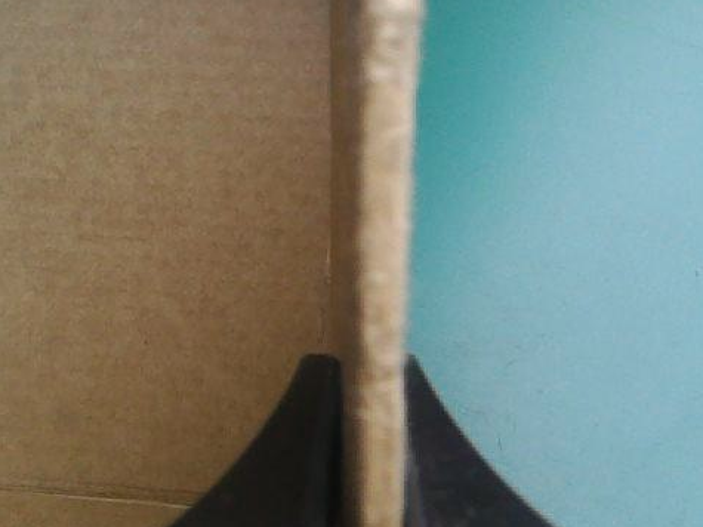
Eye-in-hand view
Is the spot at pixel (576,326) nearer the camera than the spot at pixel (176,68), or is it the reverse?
the spot at pixel (176,68)
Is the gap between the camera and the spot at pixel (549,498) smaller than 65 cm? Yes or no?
yes
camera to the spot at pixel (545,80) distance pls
51.4 cm
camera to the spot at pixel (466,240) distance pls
47.0 cm
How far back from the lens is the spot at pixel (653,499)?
39.8 cm
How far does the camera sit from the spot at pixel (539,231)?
46.7 cm
